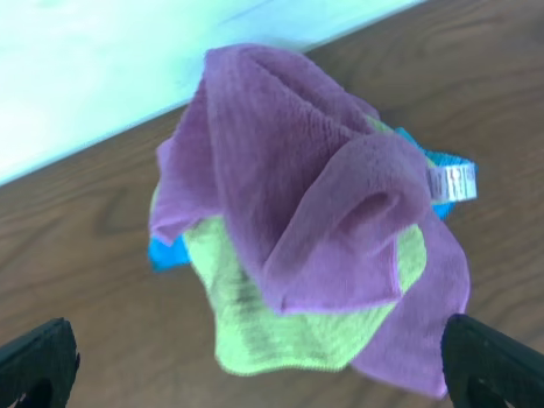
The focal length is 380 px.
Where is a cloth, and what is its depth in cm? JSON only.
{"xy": [280, 162], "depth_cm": 24.7}
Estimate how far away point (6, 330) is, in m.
0.344
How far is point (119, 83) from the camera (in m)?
0.371
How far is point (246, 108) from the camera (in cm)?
24.9
